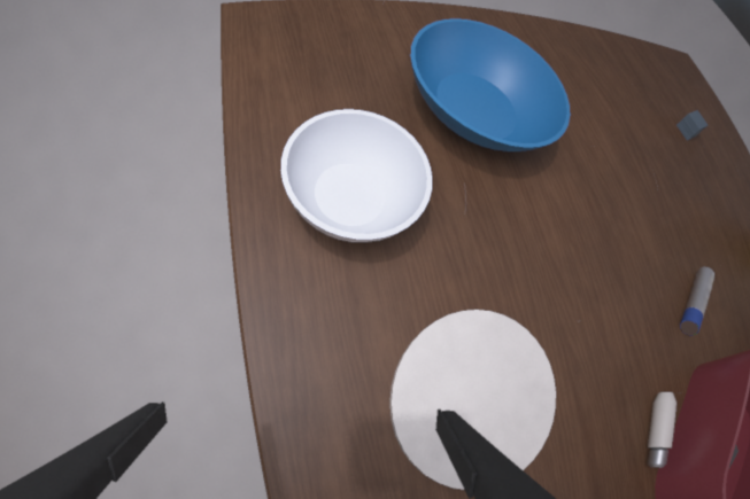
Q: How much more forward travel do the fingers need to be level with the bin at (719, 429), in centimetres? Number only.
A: 6.8
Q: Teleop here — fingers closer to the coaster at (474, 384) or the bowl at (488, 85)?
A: coaster
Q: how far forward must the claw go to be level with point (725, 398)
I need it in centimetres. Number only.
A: 8.1
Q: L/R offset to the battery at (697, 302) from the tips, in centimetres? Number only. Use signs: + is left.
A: -30.1
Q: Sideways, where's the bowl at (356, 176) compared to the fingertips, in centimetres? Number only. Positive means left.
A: -2.3
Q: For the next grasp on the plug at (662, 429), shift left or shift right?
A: right
